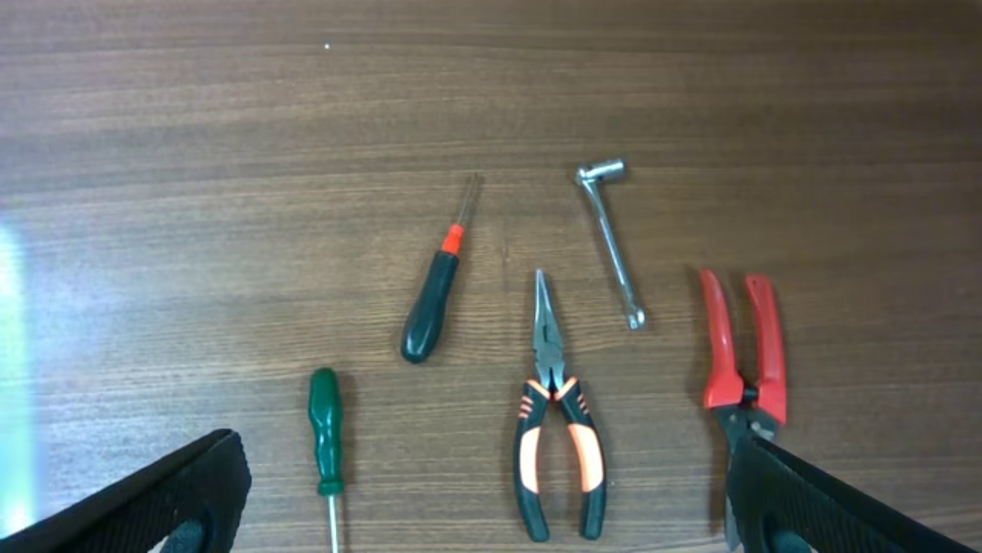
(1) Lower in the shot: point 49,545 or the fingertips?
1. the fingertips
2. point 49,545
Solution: 2
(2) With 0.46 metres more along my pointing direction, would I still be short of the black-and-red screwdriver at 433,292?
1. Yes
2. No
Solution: 2
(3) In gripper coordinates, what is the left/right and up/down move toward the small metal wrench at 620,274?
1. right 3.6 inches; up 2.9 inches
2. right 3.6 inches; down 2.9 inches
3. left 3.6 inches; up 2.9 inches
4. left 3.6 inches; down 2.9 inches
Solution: 2
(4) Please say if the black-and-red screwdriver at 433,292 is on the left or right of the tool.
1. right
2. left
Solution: 2
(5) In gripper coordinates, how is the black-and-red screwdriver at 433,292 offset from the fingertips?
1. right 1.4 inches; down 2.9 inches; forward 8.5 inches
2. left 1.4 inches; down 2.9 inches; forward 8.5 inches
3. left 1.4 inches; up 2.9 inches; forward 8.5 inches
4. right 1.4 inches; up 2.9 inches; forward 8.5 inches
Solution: 2
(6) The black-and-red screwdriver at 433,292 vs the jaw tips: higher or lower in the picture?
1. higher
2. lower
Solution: 1
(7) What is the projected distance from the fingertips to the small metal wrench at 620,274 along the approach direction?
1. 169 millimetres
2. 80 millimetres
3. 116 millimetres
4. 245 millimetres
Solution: 4
